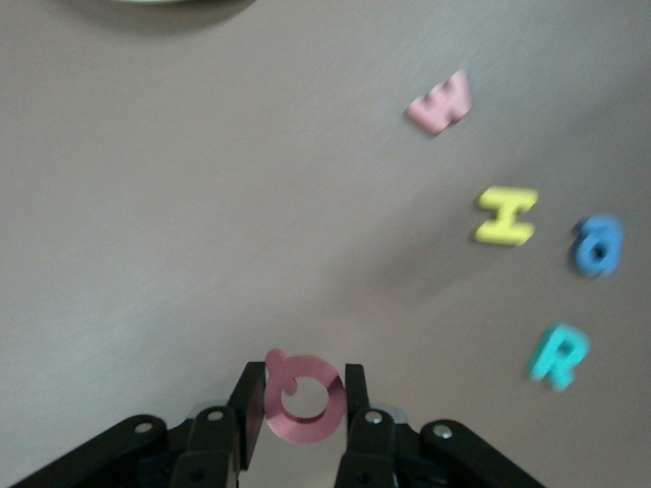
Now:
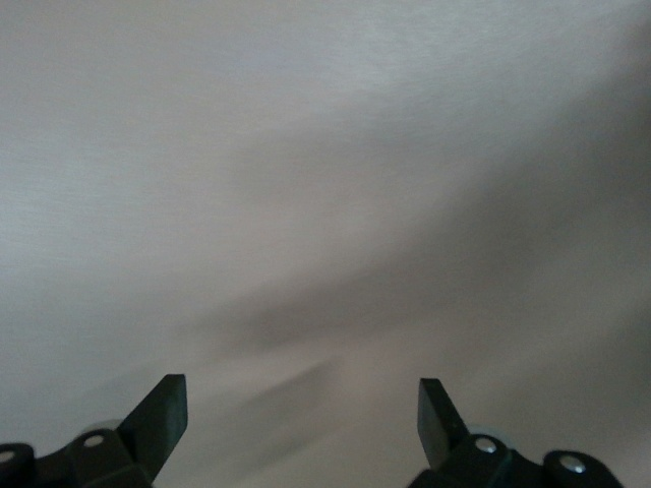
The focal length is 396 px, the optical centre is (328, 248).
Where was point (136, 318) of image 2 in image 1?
out of view
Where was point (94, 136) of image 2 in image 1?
out of view
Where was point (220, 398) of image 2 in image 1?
out of view
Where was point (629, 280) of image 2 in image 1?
out of view
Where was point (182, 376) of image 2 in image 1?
on the gripper
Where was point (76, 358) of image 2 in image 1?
out of view
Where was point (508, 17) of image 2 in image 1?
[329, 339]
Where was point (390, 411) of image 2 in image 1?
out of view
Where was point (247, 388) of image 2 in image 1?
out of view
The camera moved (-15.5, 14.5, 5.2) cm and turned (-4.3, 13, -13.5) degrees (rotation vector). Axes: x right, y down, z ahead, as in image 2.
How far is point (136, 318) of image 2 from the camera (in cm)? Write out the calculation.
Same point in image 1: out of view, so can't triangulate
Depth ≈ 18.0 cm
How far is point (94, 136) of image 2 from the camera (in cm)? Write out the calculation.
Same point in image 1: out of view, so can't triangulate
Depth ≈ 16.4 cm
